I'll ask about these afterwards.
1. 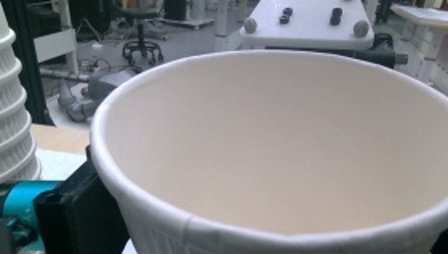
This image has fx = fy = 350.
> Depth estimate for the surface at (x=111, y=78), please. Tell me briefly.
216.4 centimeters from the camera.
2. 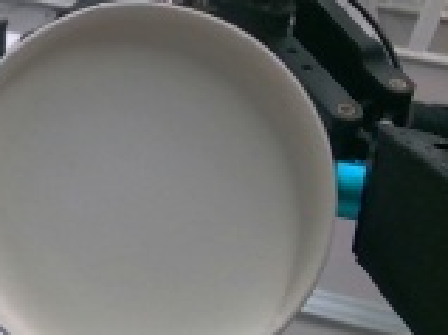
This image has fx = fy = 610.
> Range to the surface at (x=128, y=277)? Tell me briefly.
Looks like 8.7 centimeters.
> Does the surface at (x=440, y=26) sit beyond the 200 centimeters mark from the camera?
Yep.
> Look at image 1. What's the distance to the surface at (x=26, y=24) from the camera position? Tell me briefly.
Around 126.8 centimeters.
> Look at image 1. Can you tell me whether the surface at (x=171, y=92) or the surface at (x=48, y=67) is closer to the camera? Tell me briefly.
The surface at (x=171, y=92) is closest.
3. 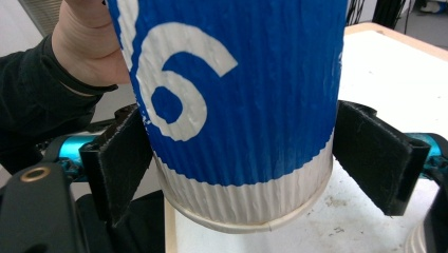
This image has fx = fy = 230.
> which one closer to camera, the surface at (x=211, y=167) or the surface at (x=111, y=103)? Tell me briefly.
That's the surface at (x=211, y=167).
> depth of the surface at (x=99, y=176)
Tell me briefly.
6.8 centimeters from the camera.
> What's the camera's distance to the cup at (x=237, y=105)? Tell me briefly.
Roughly 6.0 centimeters.
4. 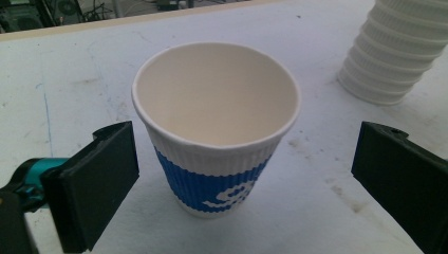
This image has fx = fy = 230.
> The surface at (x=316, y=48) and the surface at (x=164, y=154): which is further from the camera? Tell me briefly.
The farther one is the surface at (x=316, y=48).
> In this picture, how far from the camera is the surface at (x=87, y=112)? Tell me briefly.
21.7 centimeters or so.
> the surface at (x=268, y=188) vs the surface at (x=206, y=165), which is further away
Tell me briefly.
The surface at (x=268, y=188) is deeper.
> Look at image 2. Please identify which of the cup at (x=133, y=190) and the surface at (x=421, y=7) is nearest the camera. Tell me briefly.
Going with the cup at (x=133, y=190).
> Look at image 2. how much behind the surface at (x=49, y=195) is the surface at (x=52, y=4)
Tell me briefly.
Looks like 260.8 centimeters.
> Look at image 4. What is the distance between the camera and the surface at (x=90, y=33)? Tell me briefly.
32.4 centimeters, roughly.
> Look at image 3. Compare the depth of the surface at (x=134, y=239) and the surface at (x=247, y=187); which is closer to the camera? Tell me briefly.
Closer: the surface at (x=247, y=187)
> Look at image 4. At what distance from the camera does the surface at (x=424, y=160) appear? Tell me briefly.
Its depth is about 6.3 centimeters.
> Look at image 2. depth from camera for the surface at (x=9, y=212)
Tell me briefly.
It's 8.6 centimeters away.
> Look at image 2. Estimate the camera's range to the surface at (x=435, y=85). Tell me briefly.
I'd estimate 279.2 centimeters.
